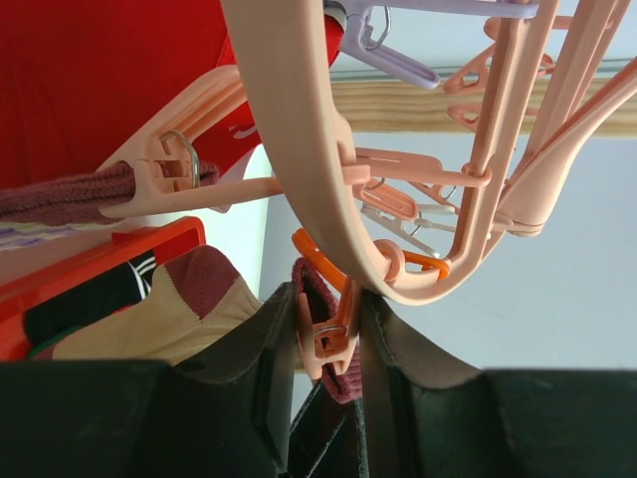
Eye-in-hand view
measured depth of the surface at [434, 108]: 358 mm
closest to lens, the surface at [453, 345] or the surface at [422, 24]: the surface at [422, 24]
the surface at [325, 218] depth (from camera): 85 mm
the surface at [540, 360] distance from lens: 676 mm
